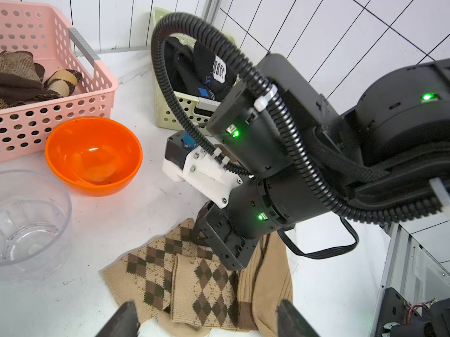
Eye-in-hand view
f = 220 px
does the gripper need to shift left to line up with the orange bowl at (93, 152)
1: No
2: Yes
2

Compute the depth of the green basket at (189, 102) in camera coordinates.
1: 42.0 inches
2: 25.1 inches
3: 70.2 inches
4: 15.0 inches
4

After a 3 inches push forward along its pointing axis, is the end effector still shy of the tan sock at (272, 285)?
1: Yes
2: No
1

If you want to line up with the tan sock at (272, 285), is it a left or a right move?
1: right
2: left
1

I'm trying to aim at the green basket — tell me the sideways and up/down shift.
1: left 0.6 inches and up 1.3 inches
2: left 0.6 inches and down 1.3 inches
1

